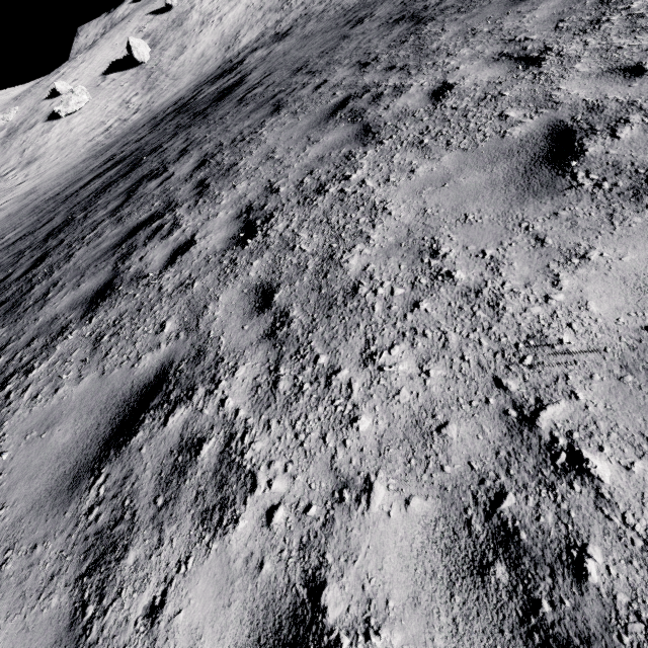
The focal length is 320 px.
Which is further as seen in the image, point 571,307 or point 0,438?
point 0,438

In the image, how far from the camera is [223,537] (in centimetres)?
172

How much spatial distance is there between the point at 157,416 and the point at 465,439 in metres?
2.08

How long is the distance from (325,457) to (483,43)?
6568mm

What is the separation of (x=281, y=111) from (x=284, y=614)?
27.1 feet

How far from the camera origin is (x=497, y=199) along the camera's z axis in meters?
2.60

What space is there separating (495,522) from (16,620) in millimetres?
2589

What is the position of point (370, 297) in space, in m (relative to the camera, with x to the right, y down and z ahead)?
(0.34, -0.20, 2.42)

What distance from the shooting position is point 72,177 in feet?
56.2

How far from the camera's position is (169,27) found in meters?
37.5

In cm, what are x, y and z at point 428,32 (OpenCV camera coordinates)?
(216, -601, 669)

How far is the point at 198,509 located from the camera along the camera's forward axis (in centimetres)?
185

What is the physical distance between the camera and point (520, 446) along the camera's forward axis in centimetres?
152

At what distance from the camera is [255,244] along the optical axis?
11.6 ft

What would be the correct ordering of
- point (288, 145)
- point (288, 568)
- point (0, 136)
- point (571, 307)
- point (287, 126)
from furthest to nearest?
point (0, 136) → point (287, 126) → point (288, 145) → point (571, 307) → point (288, 568)

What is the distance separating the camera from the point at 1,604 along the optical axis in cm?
188

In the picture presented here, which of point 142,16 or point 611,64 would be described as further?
point 142,16

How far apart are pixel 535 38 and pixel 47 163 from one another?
36.8m

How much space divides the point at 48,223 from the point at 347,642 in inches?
509

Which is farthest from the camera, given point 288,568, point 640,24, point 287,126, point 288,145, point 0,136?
point 0,136

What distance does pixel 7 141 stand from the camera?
32.9 metres

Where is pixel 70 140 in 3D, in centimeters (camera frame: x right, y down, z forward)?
(-2320, -1681, 2964)

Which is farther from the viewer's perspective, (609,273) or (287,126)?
(287,126)
